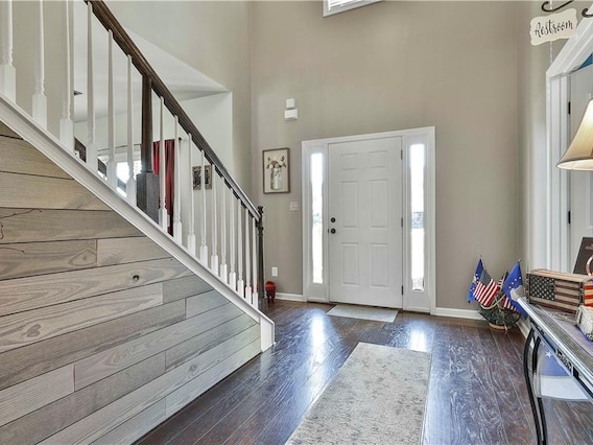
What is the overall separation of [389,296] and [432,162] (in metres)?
1.56

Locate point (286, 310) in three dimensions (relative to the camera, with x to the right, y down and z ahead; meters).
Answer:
(-0.11, 1.02, 3.78)

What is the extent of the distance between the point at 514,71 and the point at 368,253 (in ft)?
7.76

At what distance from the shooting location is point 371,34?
378 cm

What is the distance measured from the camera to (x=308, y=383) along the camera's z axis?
211 centimetres

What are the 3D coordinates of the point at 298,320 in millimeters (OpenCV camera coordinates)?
(21, 1019, 3424)

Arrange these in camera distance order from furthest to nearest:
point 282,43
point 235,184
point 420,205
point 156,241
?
point 282,43, point 420,205, point 235,184, point 156,241

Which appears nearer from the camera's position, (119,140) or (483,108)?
(483,108)

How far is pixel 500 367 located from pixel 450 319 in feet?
3.65

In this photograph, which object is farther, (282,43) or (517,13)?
(282,43)

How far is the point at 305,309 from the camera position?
3.81 meters

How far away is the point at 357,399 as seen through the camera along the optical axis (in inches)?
75.2

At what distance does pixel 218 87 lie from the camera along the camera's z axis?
390 cm

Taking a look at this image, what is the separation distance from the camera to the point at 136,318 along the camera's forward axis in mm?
1597

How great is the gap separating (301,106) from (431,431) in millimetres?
3617

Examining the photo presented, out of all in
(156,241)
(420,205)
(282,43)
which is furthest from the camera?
(282,43)

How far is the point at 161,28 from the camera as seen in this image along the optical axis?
9.77 feet

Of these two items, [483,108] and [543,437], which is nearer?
[543,437]

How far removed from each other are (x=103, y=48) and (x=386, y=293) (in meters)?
3.77

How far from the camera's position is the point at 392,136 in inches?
145

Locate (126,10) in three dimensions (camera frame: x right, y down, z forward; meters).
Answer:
(-1.37, -1.71, 2.70)

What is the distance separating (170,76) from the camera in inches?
142

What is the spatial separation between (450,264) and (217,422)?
276 cm
